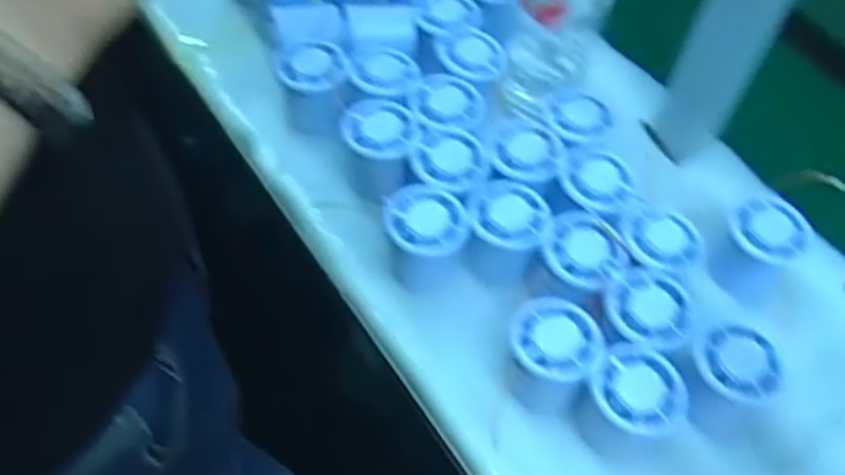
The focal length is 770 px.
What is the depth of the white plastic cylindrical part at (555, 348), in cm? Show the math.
Endpoints: (553, 297), (553, 412)
Physical size ≈ 7.5 cm
Apparent size = 412 - 297 = 115 px
Distance = focal length · physical size / apparent size = 770 · 7.5 / 115 = 50.2 cm
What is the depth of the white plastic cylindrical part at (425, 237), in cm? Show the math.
Endpoints: (419, 183), (419, 291)
Physical size ≈ 7.7 cm
Apparent size = 291 - 183 = 108 px
Distance = focal length · physical size / apparent size = 770 · 7.7 / 108 = 54.9 cm
